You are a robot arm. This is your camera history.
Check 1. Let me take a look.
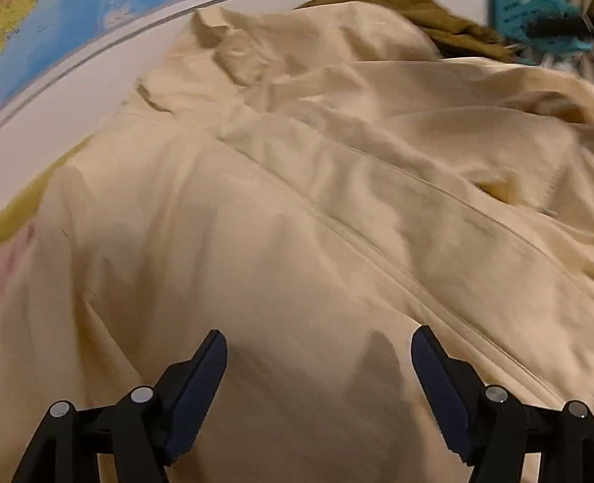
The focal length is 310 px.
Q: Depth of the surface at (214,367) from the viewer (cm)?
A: 9.5 cm
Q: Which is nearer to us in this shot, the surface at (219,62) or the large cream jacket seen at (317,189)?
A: the large cream jacket seen at (317,189)
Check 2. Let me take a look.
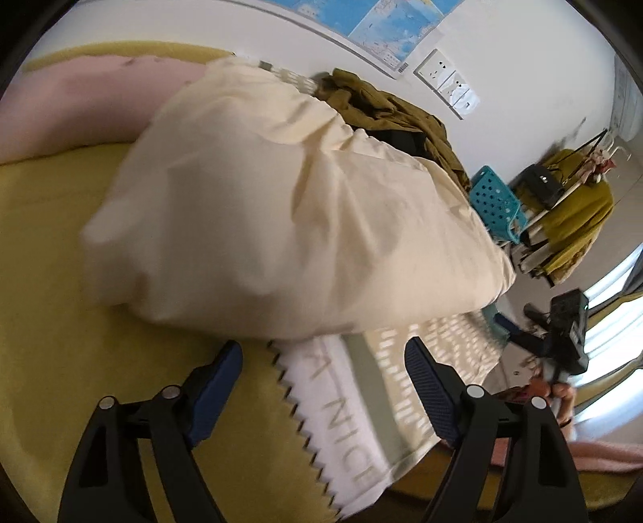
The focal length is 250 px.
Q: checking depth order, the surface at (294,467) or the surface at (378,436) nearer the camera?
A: the surface at (294,467)
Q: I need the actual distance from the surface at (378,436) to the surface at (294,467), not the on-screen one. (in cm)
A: 5.9 cm
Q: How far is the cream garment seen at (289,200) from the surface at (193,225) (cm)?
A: 5.2 cm
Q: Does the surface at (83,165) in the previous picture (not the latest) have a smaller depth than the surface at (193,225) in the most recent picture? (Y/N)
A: N
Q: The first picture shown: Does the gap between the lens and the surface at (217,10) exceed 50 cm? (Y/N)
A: N
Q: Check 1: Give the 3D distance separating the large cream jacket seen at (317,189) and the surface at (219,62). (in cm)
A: 24.0 cm
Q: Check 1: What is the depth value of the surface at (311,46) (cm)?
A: 28.7 cm
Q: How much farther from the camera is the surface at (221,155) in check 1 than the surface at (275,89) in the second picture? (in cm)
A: 7.5 cm
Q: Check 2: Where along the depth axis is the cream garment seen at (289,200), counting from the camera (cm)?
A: 12.3 cm
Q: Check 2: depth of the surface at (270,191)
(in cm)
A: 11.4 cm
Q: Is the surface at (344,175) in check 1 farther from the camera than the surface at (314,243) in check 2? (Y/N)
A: Y
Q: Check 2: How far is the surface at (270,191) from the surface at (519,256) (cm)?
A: 143.5 cm
